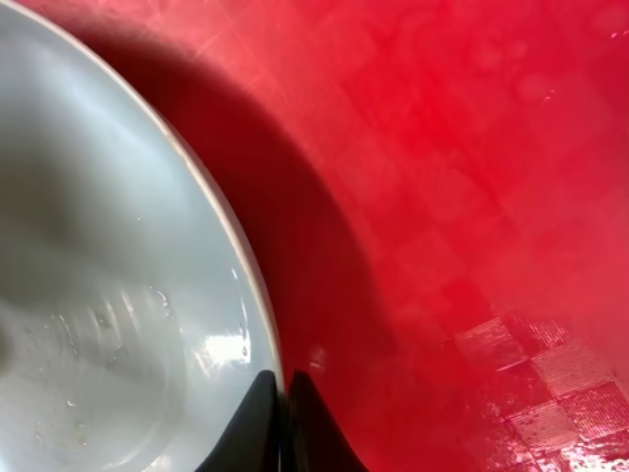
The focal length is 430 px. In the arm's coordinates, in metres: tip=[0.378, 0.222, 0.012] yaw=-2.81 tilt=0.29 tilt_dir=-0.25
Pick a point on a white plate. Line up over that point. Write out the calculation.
White plate: at (125, 333)
Going straight down, the gripper lands at: (299, 349)
Offset right in the picture ~ -0.048 m
Offset up in the picture ~ 0.002 m
Picture right, in the arm's axes = (cos(yaw), sin(yaw)) = (cos(-2.81), sin(-2.81)) = (-0.946, -0.326)
Picture up, in the arm's axes = (-sin(yaw), cos(yaw)) = (0.326, -0.946)
Move = offset right * picture right + offset up * picture up = -0.048 * (-0.946, -0.326) + 0.002 * (0.326, -0.946) = (0.046, 0.014) m
New position = tip + move = (0.378, 0.222) + (0.046, 0.014) = (0.424, 0.236) m
Distance to move = sqrt(0.046**2 + 0.014**2) = 0.048 m
Lined up to begin with (within 0.02 m)? 0.048 >= 0.02, so no
